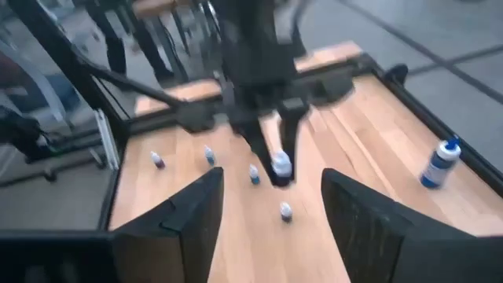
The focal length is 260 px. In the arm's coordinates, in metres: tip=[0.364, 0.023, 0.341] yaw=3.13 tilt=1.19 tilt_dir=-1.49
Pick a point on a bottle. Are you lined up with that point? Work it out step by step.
Bottle: at (448, 152)
Going straight down, the gripper lands: below the picture
Error right in the picture ≈ 0.251 m
Error up in the picture ≈ 0.211 m
Picture right, in the arm's axes = (cos(yaw), sin(yaw)) = (cos(3.13), sin(3.13)) = (-1.000, 0.012)
Picture up, in the arm's axes = (-sin(yaw), cos(yaw)) = (-0.012, -1.000)
Move = error right × picture right + error up × picture up = 0.251 × (-1.000, 0.012) + 0.211 × (-0.012, -1.000) = (-0.254, -0.208) m
Target = tip + move = (0.364, 0.023) + (-0.254, -0.208) = (0.110, -0.185) m
Distance to move = √((-0.254)² + (-0.208)²) = 0.328 m
Lined up (within 0.02 m)? 0.328 ≥ 0.02, so no
